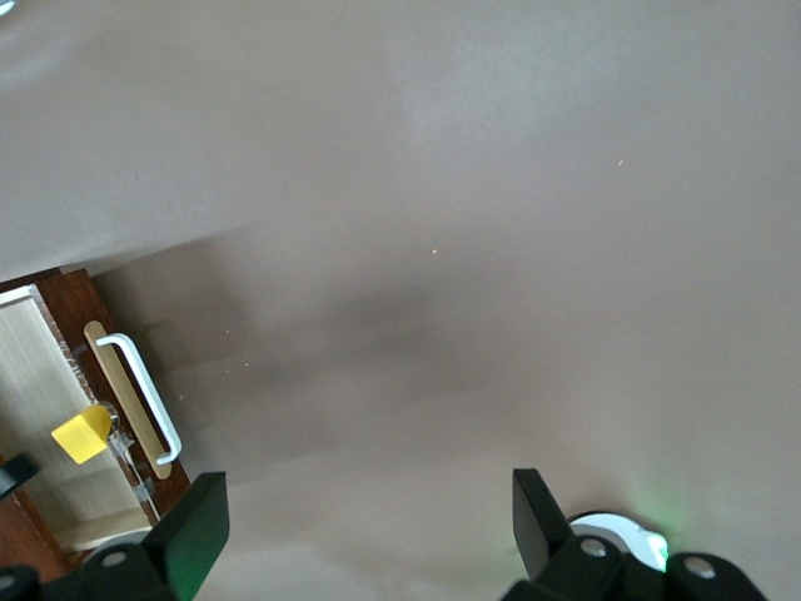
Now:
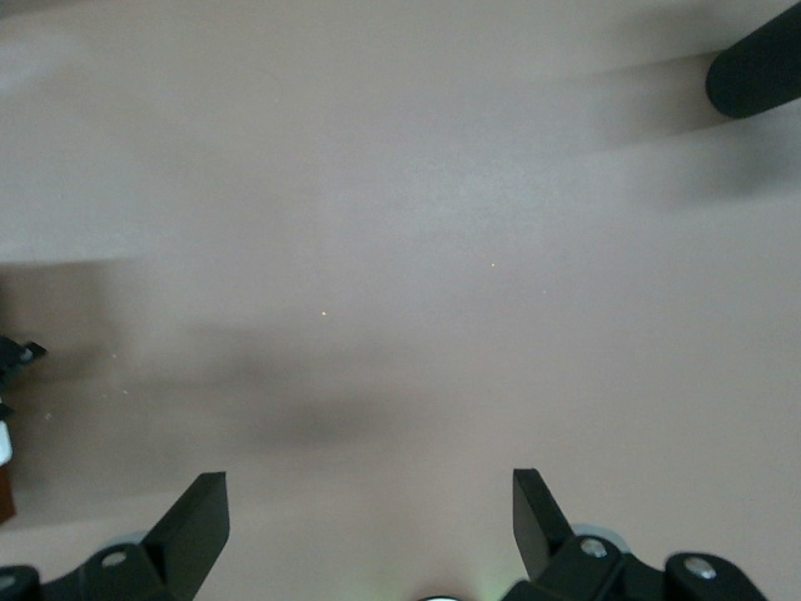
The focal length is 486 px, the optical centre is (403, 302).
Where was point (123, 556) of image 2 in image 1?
on the gripper
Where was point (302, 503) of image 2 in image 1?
[443, 444]
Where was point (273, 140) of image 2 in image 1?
[344, 65]
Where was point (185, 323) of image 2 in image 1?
[292, 287]
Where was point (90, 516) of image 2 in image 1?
[244, 480]
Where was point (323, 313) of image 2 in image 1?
[434, 251]
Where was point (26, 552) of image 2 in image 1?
hidden
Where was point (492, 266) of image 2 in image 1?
[620, 163]
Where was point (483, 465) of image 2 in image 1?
[629, 381]
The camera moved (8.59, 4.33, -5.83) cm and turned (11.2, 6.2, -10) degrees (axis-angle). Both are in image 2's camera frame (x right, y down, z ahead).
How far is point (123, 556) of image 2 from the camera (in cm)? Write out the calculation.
In image 1: it moves with the camera, so can't triangulate
Depth by eye: about 10.4 cm
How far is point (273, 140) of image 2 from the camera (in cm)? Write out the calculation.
In image 1: (344, 65)
Lens distortion: small
Corrected for the turn = (344, 65) rotated by (-11.2, -6.2, 10) degrees = (328, 160)
Shift in x = 328 - 273 = 55 px
Pixels from centre = 328 - 403 = -75 px
Depth = (focal length * move right - pixels from centre * move ahead) / shift = (486 * 8.59 - (-75) * (-5.83)) / 55 = (4174.74 - 437.25) / 55 = 3737.49 / 55 = 68.0 cm
